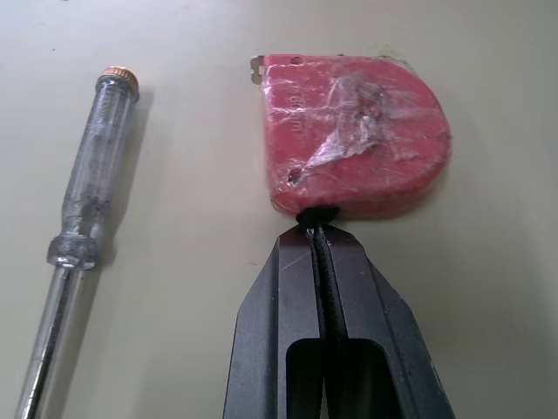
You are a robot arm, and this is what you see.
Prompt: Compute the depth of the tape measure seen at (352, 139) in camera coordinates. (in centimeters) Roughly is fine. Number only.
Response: 10

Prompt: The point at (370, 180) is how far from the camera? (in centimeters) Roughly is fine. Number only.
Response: 9

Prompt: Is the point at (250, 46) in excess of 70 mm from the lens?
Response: Yes

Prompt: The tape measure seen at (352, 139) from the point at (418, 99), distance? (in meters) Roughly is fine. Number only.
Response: 0.03

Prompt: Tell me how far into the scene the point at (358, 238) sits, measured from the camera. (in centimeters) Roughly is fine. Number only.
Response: 10

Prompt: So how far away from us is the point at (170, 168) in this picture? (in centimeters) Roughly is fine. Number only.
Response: 11

